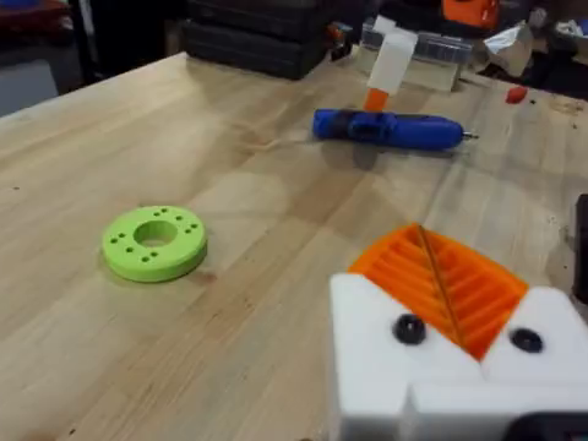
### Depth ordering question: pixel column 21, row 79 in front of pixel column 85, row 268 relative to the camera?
no

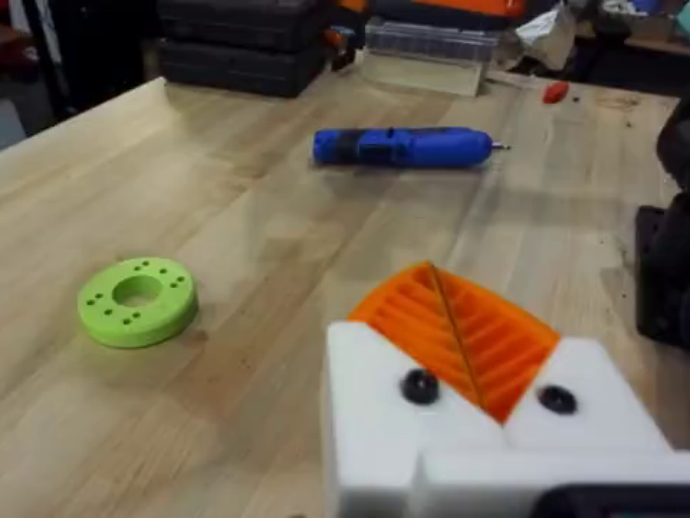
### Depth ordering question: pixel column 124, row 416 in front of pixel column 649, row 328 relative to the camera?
yes

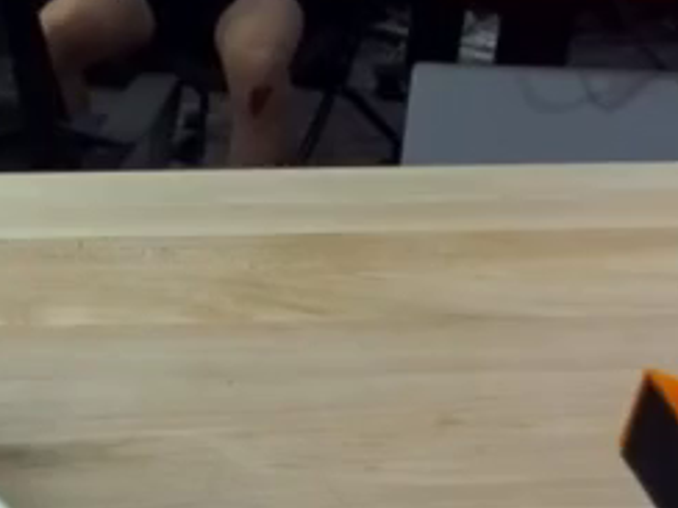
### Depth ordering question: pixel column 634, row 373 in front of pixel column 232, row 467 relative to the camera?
no

